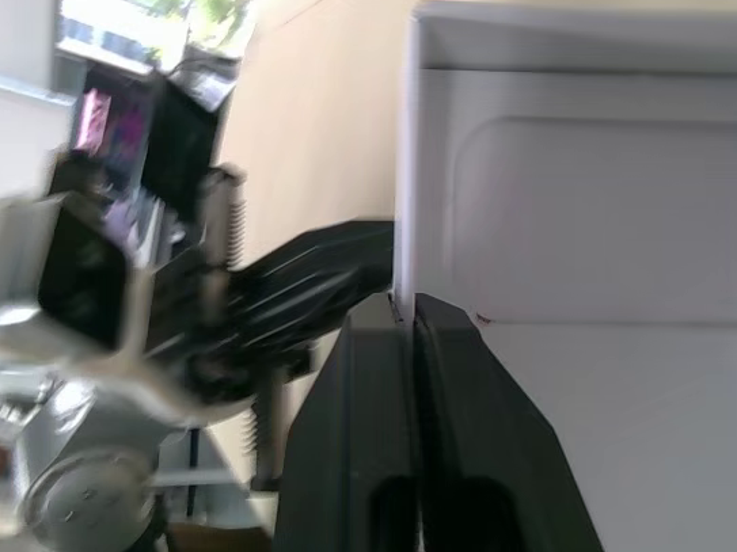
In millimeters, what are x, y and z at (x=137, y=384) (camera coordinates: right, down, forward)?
(-73, 34, 168)

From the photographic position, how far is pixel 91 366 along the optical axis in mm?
155

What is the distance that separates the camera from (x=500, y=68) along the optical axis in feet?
0.348

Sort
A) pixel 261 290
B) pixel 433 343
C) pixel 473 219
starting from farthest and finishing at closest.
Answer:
pixel 261 290 > pixel 473 219 > pixel 433 343

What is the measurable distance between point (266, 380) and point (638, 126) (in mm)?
130

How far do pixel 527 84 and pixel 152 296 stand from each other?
0.401 feet

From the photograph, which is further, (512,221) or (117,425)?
(117,425)

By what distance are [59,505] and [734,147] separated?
268 millimetres

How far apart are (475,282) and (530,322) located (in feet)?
0.055

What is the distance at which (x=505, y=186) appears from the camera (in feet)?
0.368

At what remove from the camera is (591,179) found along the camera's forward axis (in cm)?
11.6

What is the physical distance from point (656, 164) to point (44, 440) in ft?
0.813

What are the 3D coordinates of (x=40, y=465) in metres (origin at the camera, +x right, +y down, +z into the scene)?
(-0.139, 0.081, 0.222)

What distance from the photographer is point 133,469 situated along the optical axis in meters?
0.242

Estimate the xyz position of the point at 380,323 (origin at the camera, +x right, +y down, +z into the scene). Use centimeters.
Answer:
(0.2, 0.7, 8.0)

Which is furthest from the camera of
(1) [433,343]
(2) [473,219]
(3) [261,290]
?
(3) [261,290]

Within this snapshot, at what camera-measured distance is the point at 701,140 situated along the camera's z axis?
0.113 metres

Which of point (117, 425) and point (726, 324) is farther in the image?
point (117, 425)

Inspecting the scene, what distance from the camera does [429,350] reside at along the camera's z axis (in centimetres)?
7.3

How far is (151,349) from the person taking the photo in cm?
16.6

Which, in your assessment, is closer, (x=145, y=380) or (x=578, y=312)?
(x=578, y=312)

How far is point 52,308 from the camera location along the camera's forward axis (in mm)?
135
